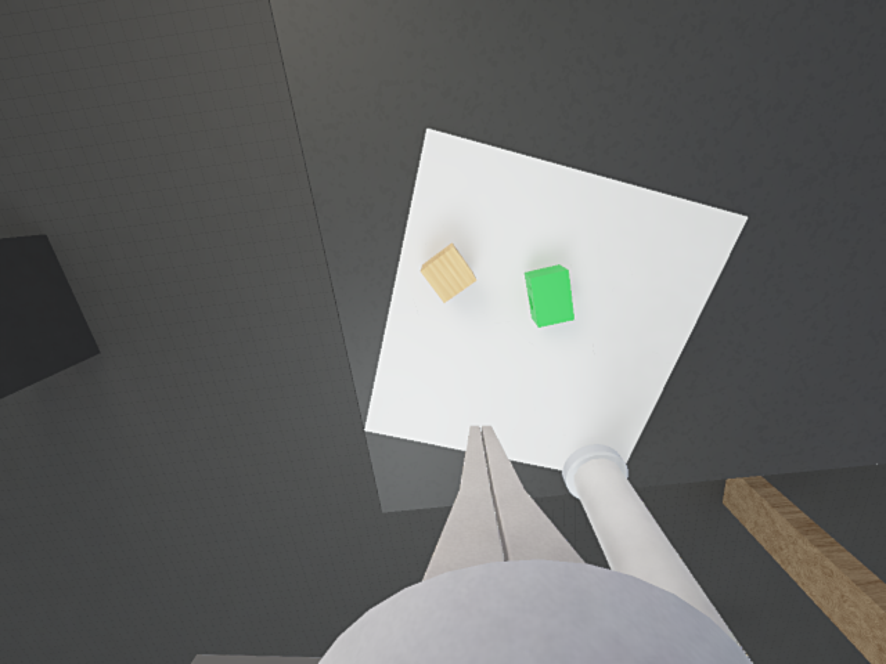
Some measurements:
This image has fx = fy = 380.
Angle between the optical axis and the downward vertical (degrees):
20
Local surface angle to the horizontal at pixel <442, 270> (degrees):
0
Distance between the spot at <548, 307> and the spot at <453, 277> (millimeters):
120
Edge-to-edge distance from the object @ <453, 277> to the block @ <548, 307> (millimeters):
62
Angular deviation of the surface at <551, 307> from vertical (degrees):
90
